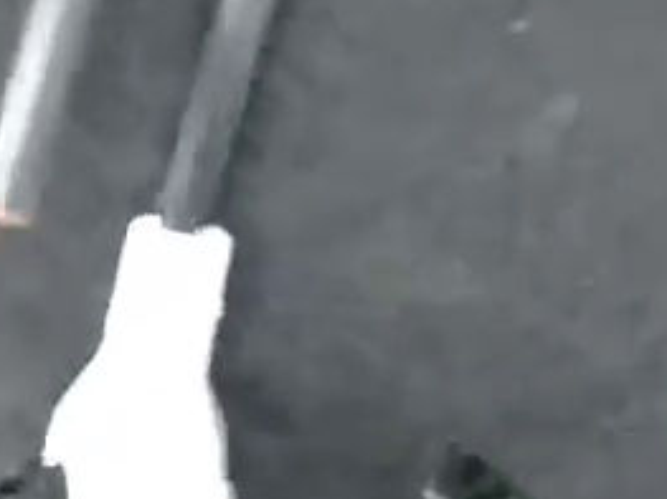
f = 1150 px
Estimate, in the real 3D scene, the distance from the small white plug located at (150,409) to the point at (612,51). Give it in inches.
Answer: About 2.3in apart.
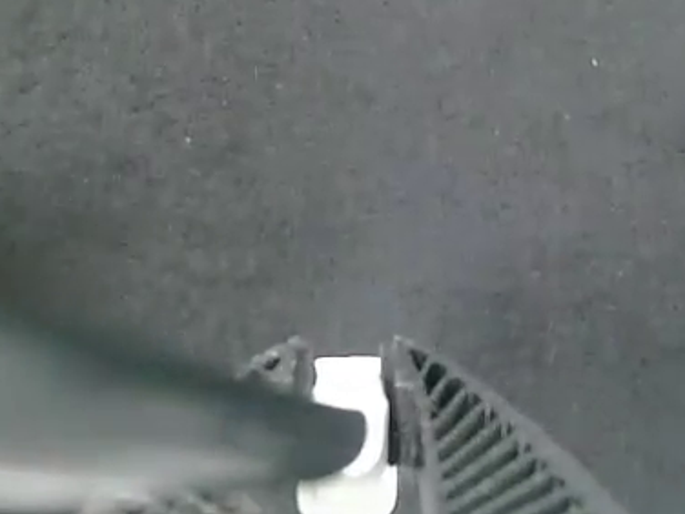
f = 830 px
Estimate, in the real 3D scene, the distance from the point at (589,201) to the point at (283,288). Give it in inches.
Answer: About 3.1in apart.
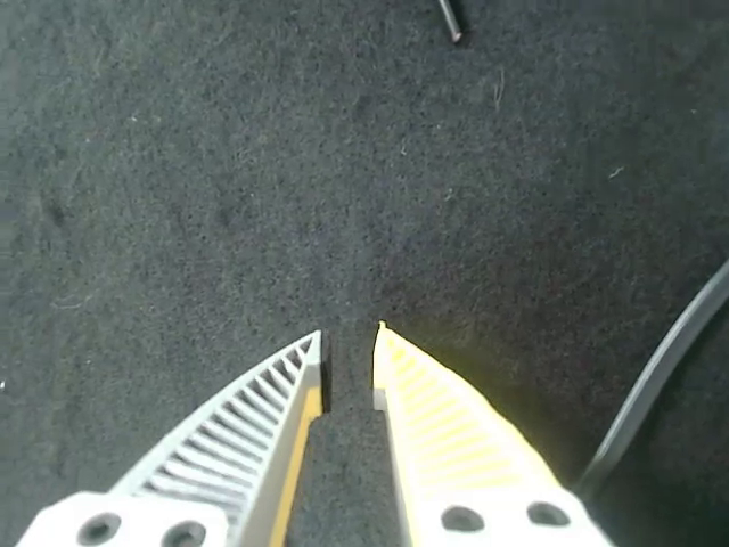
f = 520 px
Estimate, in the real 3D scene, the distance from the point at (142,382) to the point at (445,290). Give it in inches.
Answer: About 3.9in apart.
